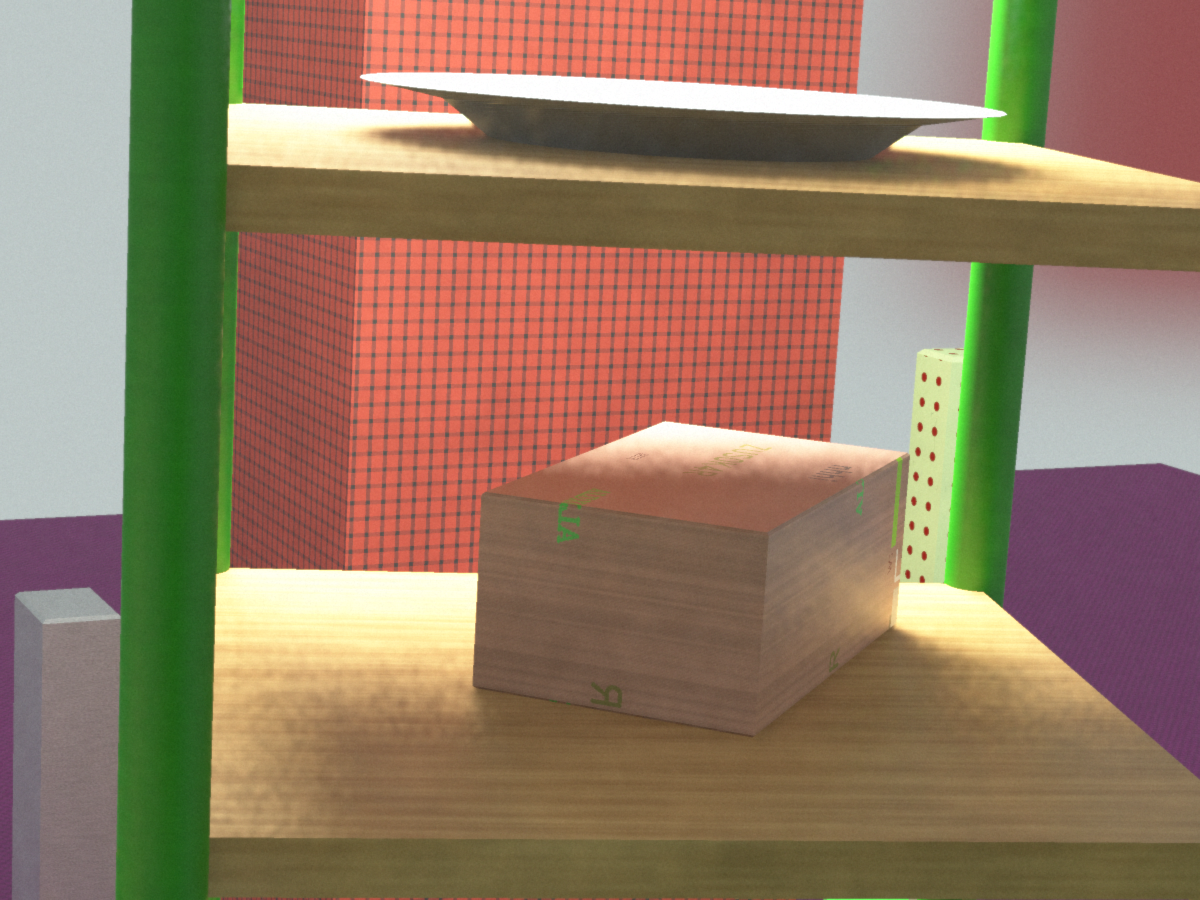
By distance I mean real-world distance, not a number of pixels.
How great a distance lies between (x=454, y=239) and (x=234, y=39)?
25.3 cm

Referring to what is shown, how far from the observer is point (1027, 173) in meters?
0.629

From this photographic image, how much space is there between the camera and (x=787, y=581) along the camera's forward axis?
642mm

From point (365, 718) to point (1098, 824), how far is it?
0.631 ft

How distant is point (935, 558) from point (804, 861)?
1.391 m

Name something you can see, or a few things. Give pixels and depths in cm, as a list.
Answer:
- plate (681,123): 59.9 cm

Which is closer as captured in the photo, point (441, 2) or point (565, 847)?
point (565, 847)

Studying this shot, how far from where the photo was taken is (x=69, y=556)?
185.20 inches

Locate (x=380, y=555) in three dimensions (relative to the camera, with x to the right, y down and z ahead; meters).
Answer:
(-0.166, 0.080, 1.788)

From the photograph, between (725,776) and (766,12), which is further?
(766,12)

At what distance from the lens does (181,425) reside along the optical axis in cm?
50.8

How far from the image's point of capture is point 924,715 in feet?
2.171

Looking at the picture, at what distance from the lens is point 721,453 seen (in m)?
0.728

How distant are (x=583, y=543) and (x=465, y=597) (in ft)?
0.417

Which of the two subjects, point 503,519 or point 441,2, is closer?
point 503,519

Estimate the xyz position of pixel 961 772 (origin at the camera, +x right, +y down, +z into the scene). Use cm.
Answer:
(9.4, 8.3, 61.4)

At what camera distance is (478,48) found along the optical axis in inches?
68.69

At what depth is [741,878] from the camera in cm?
55.7
